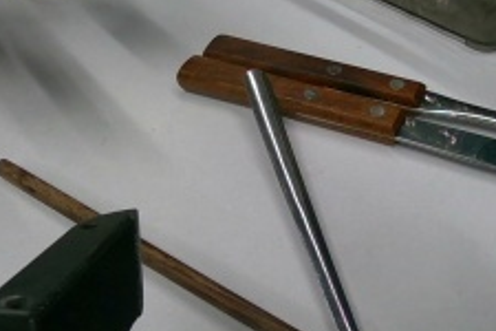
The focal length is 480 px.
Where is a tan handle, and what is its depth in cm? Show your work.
Pixel: (309, 69)
Endpoints: (208, 44), (422, 96)
Size in pixels = sqrt((422 - 208)**2 + (96 - 44)**2) = 220 px
Physical size ~ 9.6 cm
Depth = focal length * physical size / size in pixels = 480 * 9.6 / 220 = 20.9 cm
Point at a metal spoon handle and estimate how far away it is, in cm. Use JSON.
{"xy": [256, 82], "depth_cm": 19.3}
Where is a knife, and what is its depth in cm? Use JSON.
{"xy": [384, 122], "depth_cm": 17.6}
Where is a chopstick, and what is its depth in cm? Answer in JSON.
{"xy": [232, 303], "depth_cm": 14.2}
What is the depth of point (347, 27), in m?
0.233
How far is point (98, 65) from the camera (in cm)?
23.2
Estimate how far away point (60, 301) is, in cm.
6.6
